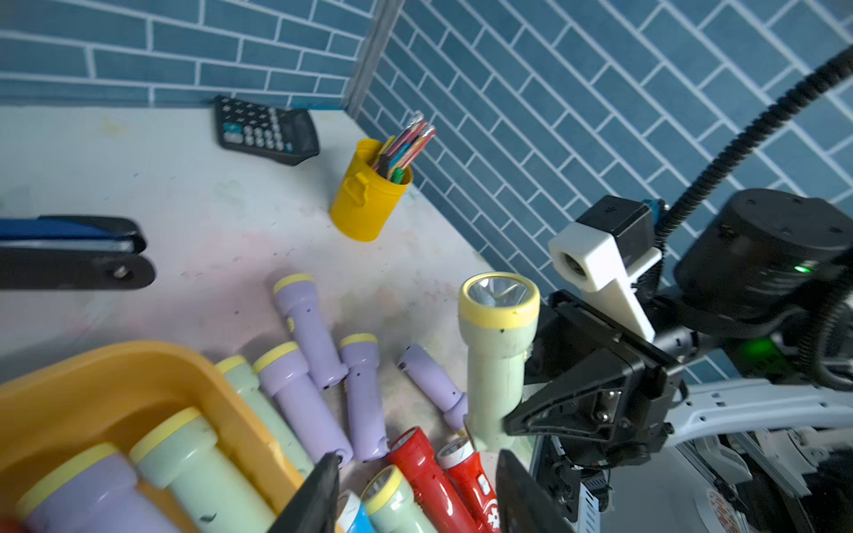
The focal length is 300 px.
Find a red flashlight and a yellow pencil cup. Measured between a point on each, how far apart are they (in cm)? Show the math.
Red flashlight: at (413, 454), depth ≈ 29.9 cm
Yellow pencil cup: at (368, 195), depth ≈ 42.8 cm
Gap across the image ≈ 28.6 cm
Depth gap = 42.8 - 29.9 = 12.9 cm
Straight-line distance = sqrt(gap across the image^2 + depth gap^2) = sqrt(28.6^2 + 12.9^2) = 31.4 cm
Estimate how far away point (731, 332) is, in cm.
20.7
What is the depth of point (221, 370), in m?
0.25
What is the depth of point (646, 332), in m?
0.20
